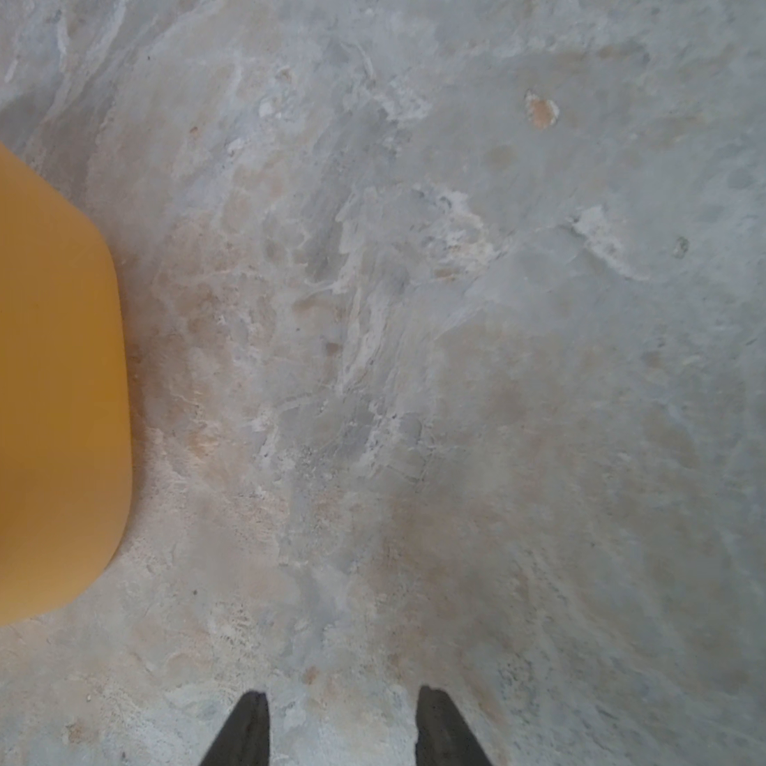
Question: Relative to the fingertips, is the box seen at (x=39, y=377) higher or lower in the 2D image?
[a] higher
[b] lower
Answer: [a] higher

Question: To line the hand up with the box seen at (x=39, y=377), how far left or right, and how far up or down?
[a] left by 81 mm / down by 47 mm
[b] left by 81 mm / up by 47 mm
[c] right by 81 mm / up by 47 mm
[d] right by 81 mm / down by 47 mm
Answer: [b] left by 81 mm / up by 47 mm

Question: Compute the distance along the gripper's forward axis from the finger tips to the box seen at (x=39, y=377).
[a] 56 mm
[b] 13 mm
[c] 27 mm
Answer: [a] 56 mm

